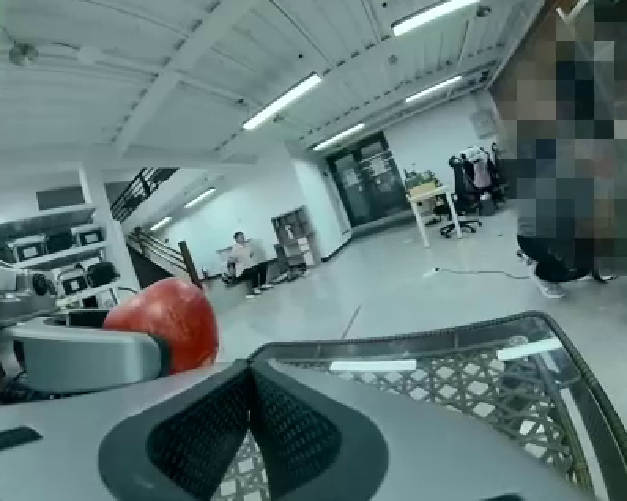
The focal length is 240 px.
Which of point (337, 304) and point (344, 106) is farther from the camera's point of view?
point (344, 106)

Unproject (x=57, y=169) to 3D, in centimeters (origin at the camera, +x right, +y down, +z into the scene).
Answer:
(-307.5, -103.0, 174.5)

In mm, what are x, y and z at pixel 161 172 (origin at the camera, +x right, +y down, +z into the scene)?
(-3893, -2089, 5159)

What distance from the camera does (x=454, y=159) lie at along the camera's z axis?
11.884ft

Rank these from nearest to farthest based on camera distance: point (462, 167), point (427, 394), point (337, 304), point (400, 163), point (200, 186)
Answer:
point (427, 394)
point (337, 304)
point (462, 167)
point (200, 186)
point (400, 163)

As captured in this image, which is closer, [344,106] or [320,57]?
[320,57]

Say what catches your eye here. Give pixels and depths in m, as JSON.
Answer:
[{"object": "red apple", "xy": [172, 317], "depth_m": 0.119}]

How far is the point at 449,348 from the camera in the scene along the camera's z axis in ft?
1.304

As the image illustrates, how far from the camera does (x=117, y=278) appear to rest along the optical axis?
1.924 m

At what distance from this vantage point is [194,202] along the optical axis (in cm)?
504.2

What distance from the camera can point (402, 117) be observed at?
5.339 meters

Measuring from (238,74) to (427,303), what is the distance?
3.211 metres

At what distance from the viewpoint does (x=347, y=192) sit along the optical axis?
228.00 inches

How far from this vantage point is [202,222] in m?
5.071

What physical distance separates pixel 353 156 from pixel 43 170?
19.528ft

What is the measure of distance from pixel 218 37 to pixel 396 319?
2820mm

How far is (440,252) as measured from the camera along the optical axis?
123.35 inches

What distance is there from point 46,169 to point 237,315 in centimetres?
332.5
